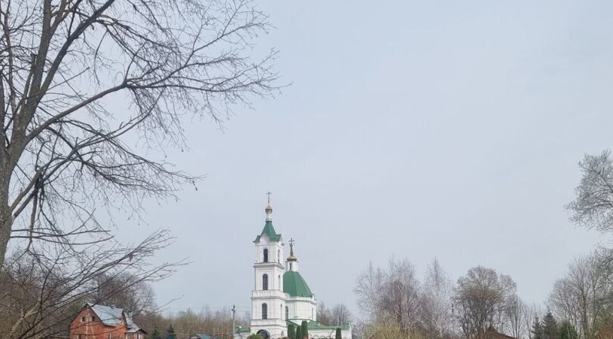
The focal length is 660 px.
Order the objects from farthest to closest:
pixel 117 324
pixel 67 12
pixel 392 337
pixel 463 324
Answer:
pixel 463 324, pixel 392 337, pixel 67 12, pixel 117 324

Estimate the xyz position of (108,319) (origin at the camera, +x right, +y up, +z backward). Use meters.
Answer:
(-1.25, -0.95, -4.15)

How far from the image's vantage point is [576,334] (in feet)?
149

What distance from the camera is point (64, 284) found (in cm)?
408

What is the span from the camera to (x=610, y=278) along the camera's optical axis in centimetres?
1976

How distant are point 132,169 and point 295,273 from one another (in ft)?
244

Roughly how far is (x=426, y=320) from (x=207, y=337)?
24.5 m

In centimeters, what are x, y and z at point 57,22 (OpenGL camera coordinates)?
(-176, 105, -469)

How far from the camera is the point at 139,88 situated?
4886 millimetres

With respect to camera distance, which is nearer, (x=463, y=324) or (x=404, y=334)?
(x=404, y=334)

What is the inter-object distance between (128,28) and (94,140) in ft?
3.04

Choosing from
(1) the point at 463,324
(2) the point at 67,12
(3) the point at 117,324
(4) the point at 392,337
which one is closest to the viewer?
(3) the point at 117,324

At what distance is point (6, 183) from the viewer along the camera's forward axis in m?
4.40

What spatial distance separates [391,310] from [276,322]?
15596 mm

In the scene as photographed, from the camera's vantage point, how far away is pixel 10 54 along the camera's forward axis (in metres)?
4.35

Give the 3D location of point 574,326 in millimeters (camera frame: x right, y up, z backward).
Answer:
(22043, -12925, -53339)

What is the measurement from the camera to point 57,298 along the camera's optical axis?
407cm

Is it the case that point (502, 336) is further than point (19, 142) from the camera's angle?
Yes

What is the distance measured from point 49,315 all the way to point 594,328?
67.4 ft

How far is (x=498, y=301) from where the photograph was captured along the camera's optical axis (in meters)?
60.5

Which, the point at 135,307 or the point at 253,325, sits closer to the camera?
the point at 135,307

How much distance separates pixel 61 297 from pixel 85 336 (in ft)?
1.21

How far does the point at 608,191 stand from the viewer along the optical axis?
19208 millimetres
